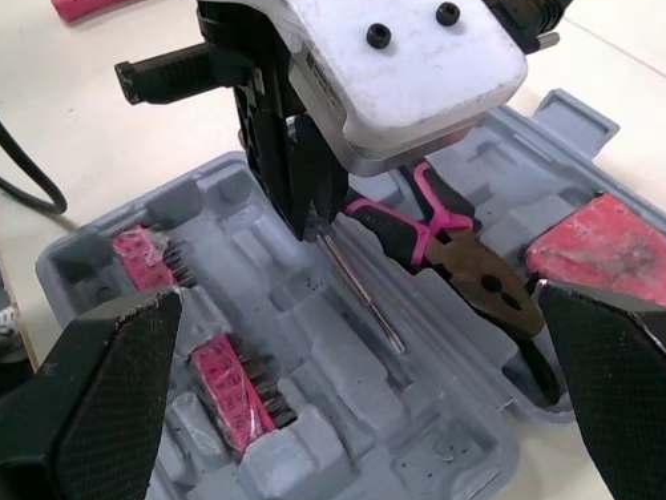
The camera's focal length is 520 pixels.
**Estimate the camera's range to the shaft seen at x=362, y=289.
[A] 0.23 m [B] 0.42 m**
[A] 0.23 m

**For the spot at pixel x=633, y=327 and the pink tape measure seen at x=608, y=250, which is farther from the camera?
[A] the pink tape measure seen at x=608, y=250 [B] the spot at pixel x=633, y=327**
[A] the pink tape measure seen at x=608, y=250

**Estimate how far the pink tape measure seen at x=608, y=250 lies from the shaft seen at x=362, y=289 in the physical scene.
[A] 0.03 m [B] 0.11 m [C] 0.06 m**
[B] 0.11 m

